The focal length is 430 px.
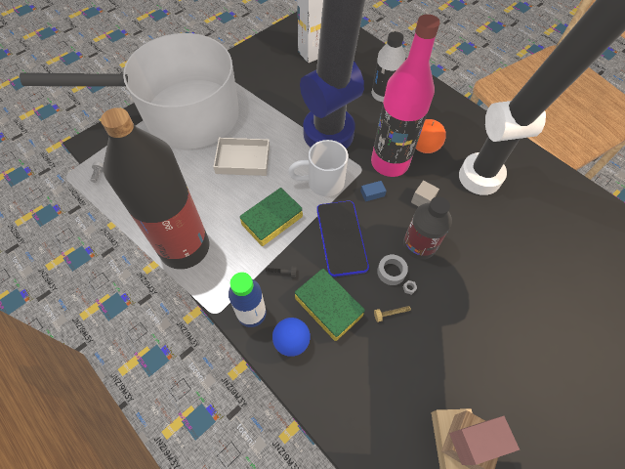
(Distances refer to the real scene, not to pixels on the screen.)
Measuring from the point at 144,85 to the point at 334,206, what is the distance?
466mm

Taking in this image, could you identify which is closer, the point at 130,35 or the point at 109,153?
the point at 109,153

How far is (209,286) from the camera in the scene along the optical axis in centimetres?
71.2

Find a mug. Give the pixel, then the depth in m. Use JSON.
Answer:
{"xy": [324, 159], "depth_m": 0.812}

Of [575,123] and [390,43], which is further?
[575,123]

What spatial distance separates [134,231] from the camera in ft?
2.50

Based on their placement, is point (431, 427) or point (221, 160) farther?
point (221, 160)

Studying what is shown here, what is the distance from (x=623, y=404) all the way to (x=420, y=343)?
30.4cm

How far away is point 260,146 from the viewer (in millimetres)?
855

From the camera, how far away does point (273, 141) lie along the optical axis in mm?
866

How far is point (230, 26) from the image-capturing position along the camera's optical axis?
7.515 ft

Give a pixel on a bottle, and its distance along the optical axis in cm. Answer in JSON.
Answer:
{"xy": [428, 229], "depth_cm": 66.3}

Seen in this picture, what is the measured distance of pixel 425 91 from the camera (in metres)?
0.66

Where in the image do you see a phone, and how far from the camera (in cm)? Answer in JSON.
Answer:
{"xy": [342, 238], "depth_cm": 75.0}

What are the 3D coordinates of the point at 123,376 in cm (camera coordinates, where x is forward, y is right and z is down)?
(141.7, -62.5, 47.0)

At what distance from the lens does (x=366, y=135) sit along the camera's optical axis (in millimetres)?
877

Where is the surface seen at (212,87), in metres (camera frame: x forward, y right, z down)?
(0.931, -0.217, -0.319)

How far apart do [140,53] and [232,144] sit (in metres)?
0.24

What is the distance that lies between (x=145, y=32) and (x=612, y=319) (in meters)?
2.40

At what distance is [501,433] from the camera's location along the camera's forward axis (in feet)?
1.61
